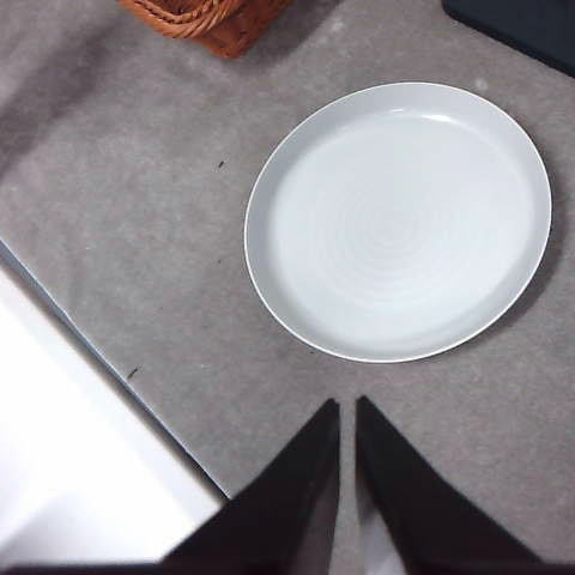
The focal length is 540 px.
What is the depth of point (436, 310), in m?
0.31
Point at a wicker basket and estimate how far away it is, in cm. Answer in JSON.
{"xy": [224, 24], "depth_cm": 38.4}
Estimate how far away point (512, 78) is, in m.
0.35
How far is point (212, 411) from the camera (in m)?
0.33
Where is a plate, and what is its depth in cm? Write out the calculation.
Pixel: (398, 218)
Edges: (257, 292), (537, 152)
Apparent size = √((537 - 257)² + (292 - 152)²) = 313 px
True size ≈ 18.5 cm
Distance = focal length × true size / apparent size = 540 × 18.5 / 313 = 31.9 cm
